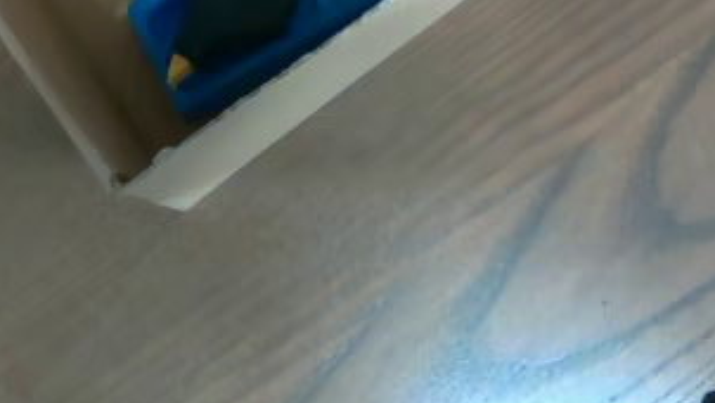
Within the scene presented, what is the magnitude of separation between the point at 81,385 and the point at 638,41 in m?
0.271

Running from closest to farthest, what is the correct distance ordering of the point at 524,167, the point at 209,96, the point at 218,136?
the point at 218,136
the point at 209,96
the point at 524,167

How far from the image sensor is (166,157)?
22.1 centimetres

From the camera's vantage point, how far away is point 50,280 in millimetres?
318

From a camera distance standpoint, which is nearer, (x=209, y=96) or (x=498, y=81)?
(x=209, y=96)

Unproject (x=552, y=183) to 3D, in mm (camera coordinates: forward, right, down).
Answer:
(319, 79, -8)

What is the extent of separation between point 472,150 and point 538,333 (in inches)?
3.06

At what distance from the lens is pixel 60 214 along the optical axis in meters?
0.320

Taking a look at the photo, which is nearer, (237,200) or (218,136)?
(218,136)

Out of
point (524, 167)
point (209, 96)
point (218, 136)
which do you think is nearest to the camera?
point (218, 136)

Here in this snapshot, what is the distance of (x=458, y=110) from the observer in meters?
0.322

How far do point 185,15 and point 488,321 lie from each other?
6.72 inches

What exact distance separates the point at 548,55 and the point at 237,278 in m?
0.159

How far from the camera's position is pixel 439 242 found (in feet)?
1.041

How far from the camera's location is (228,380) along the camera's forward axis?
31.4cm

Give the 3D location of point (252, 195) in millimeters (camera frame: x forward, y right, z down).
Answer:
(320, -44, -3)

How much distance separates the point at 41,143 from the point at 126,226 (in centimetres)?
5.2

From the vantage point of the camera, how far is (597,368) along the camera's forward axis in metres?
0.313

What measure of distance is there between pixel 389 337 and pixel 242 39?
132 mm

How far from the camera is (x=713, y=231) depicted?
31.7cm

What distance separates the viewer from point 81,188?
321 millimetres

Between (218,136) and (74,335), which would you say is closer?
(218,136)

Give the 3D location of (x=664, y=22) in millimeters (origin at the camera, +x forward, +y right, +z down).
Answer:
(324, 128, -75)
